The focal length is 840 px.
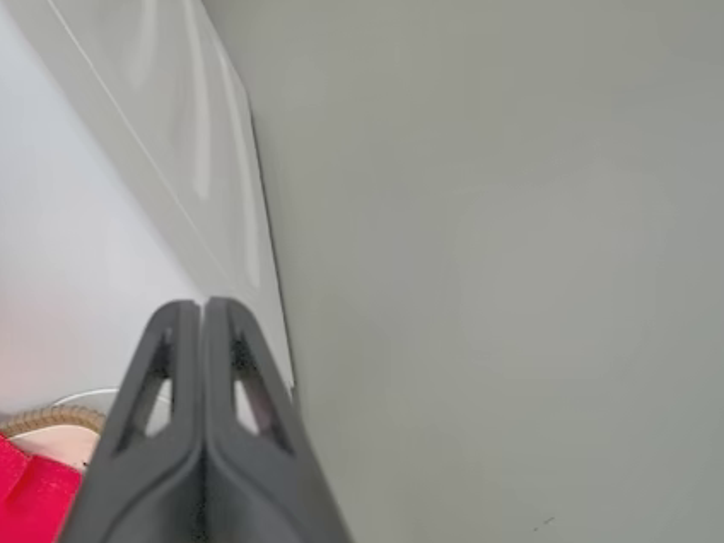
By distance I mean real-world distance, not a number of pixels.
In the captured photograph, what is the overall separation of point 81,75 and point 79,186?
5.7 centimetres

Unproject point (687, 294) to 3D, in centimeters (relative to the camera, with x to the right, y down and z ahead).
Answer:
(20.4, 1.3, 60.1)

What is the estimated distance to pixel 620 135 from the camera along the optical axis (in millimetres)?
706

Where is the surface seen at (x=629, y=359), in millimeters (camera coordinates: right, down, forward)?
(163, 54, 583)

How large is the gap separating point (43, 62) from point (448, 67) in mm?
537

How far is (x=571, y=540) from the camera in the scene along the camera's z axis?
1.714ft

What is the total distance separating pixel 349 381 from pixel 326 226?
16.7cm

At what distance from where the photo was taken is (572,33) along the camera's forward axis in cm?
80.6

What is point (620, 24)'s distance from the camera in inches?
31.09

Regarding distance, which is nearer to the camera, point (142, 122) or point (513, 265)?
point (142, 122)

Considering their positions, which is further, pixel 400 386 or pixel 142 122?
pixel 400 386

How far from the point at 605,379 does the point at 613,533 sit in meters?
0.099

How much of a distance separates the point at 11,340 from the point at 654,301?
1.364 ft

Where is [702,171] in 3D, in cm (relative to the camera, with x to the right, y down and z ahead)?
(23.8, -7.3, 66.0)

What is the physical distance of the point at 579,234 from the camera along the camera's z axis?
0.657 metres

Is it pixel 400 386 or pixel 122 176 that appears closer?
pixel 122 176

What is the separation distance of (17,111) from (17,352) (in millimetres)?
181

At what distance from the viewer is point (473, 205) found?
2.319 ft

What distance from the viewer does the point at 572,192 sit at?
68.4 cm

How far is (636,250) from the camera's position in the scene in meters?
0.635

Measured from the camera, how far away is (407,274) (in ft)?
2.246
